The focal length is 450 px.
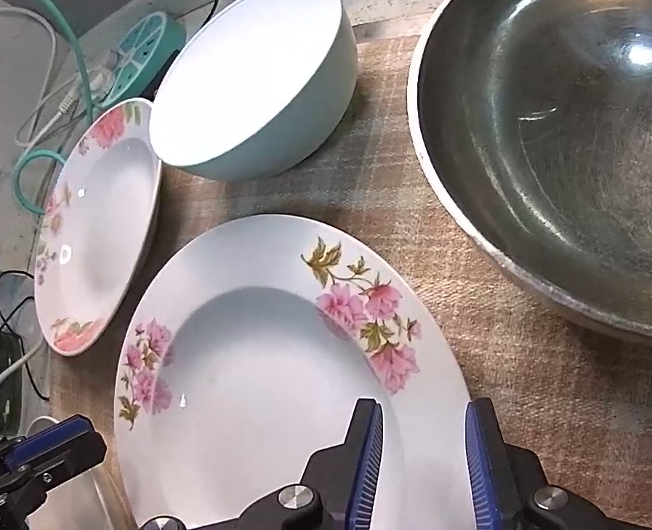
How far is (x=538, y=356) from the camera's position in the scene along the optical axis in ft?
0.497

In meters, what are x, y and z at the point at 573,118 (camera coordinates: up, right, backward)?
(0.057, 0.089, -0.141)

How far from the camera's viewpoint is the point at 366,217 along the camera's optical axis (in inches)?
8.06

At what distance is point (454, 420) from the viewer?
0.453 ft

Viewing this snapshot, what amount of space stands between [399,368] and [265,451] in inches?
3.42

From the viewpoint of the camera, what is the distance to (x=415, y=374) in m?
0.151

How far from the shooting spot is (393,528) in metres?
0.144

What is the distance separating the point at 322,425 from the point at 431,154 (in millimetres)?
124

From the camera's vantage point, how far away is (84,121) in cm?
47.9

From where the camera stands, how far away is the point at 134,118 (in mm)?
298

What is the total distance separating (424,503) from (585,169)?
133 mm

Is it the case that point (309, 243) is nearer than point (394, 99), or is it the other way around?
point (309, 243)

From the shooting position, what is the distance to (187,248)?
22.5cm

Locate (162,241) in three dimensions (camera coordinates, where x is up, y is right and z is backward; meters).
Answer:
(0.016, -0.108, -0.279)

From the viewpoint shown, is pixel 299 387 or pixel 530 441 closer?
pixel 530 441

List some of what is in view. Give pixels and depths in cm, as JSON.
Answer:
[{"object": "steel mixing bowl", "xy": [650, 132], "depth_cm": 12.6}]

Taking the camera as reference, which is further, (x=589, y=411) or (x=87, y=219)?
(x=87, y=219)

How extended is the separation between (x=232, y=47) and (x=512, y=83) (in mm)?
141
